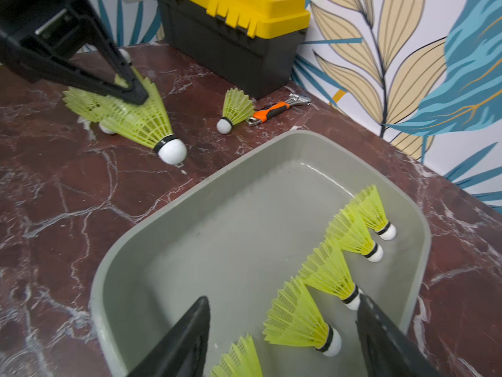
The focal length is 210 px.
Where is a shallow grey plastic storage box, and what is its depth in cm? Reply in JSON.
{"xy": [228, 241], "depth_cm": 28.5}
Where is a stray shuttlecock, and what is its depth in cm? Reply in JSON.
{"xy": [295, 324], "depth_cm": 19.8}
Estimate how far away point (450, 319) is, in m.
0.28
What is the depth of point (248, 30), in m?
0.39
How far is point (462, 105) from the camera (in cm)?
42.4
